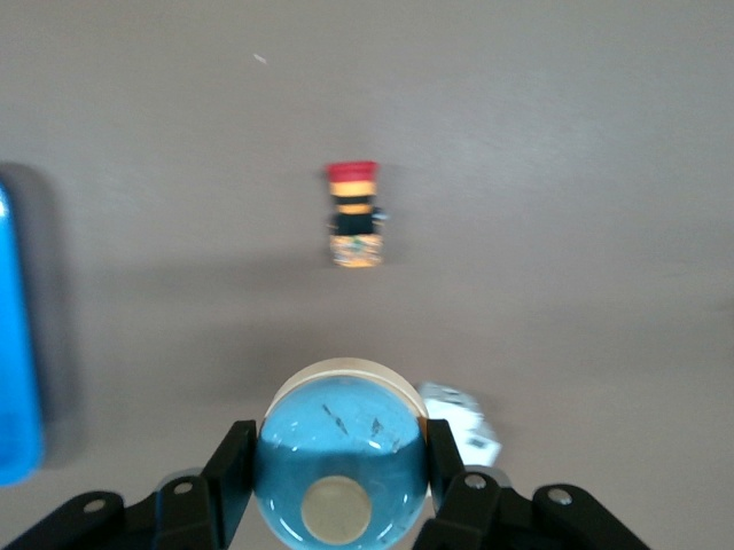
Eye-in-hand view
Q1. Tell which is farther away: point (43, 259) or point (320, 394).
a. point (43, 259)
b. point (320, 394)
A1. a. point (43, 259)

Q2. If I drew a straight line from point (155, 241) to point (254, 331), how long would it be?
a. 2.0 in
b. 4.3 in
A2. b. 4.3 in

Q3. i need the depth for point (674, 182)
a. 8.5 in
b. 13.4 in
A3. b. 13.4 in

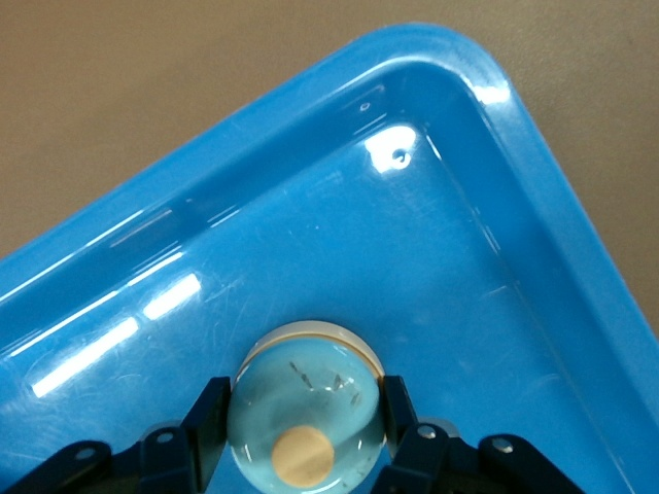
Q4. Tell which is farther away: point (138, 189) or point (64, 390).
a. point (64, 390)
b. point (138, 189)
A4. a. point (64, 390)

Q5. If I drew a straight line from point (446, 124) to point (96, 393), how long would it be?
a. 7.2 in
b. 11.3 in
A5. a. 7.2 in

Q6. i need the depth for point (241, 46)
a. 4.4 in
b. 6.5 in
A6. b. 6.5 in

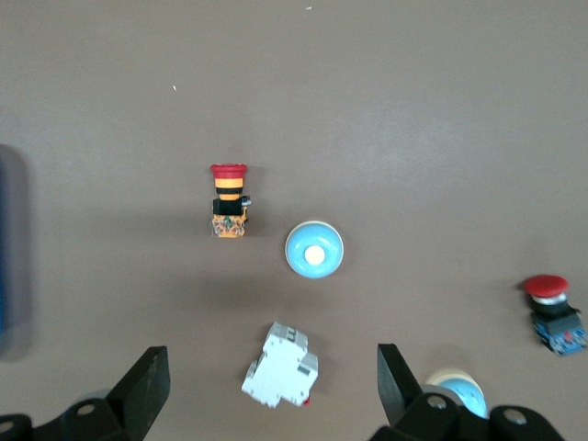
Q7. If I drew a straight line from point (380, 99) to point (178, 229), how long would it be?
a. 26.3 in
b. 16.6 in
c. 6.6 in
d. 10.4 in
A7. d. 10.4 in

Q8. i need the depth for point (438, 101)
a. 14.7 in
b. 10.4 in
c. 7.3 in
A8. a. 14.7 in

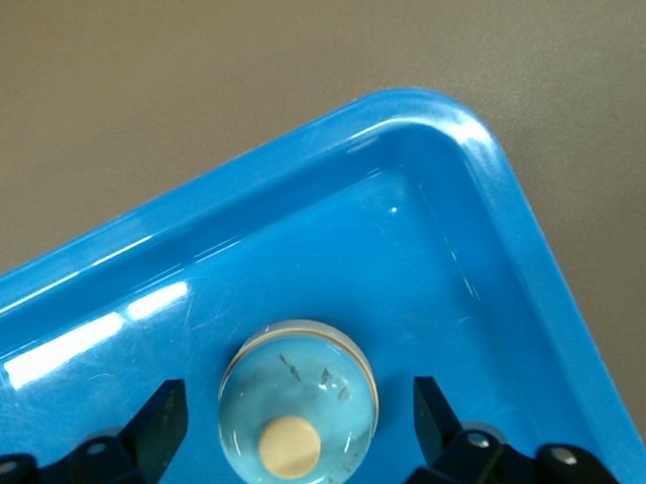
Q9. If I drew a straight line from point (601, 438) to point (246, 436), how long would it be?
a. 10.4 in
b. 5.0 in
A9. b. 5.0 in

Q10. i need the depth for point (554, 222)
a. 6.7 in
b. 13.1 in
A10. a. 6.7 in

